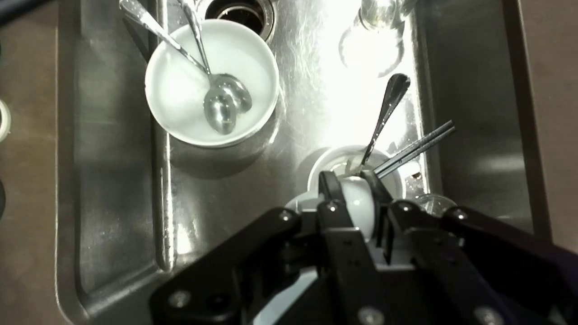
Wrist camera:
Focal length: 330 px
- How far back is the white bowl at <169, 92> relative to the point at <515, 238>, as seen by the camera?
- 32.4 centimetres
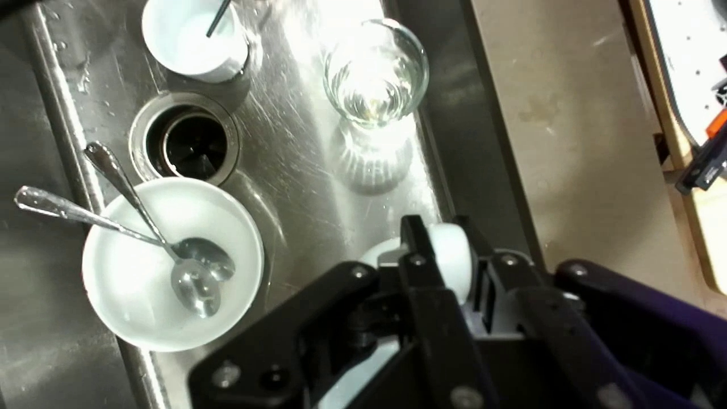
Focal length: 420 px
- How far back is the drain at <193, 145> relative to the bowl at <128, 295>, as seen by the camera?
- 6.6 centimetres
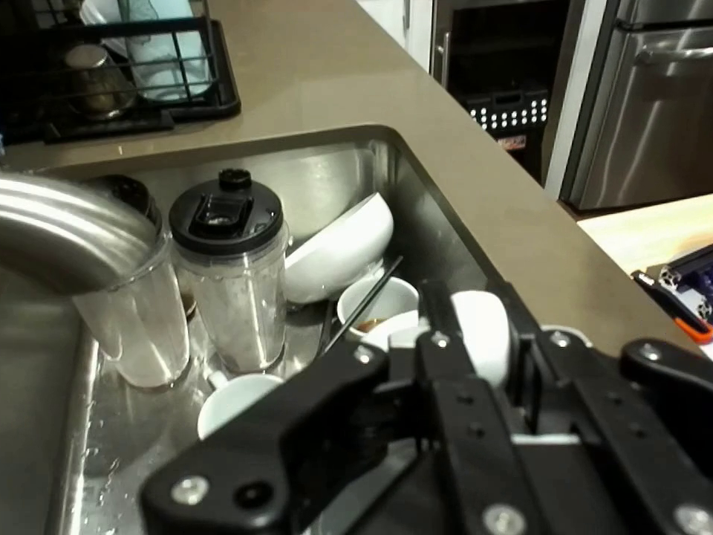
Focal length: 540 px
- How far back is the dish rack at <220, 81> relative to the pale handle at <483, 334>, as seen by the camera?
- 51.5 centimetres
